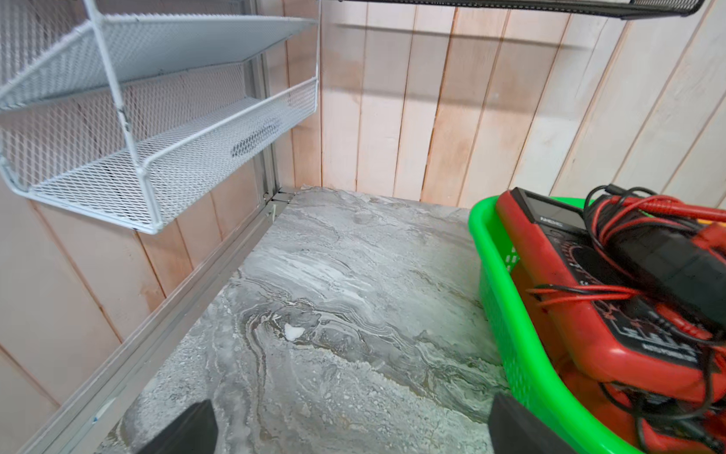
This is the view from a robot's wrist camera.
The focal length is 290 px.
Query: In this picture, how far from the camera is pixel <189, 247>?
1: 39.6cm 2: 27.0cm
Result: 1
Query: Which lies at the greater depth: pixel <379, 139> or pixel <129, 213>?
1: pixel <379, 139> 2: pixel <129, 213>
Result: 1
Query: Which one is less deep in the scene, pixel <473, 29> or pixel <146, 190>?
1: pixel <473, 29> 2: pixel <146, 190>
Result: 2
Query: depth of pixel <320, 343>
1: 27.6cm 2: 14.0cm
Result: 1
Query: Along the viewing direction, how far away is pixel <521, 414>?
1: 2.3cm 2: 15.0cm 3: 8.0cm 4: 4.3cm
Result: 3
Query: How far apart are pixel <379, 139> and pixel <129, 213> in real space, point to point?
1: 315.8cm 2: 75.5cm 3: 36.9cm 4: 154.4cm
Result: 3
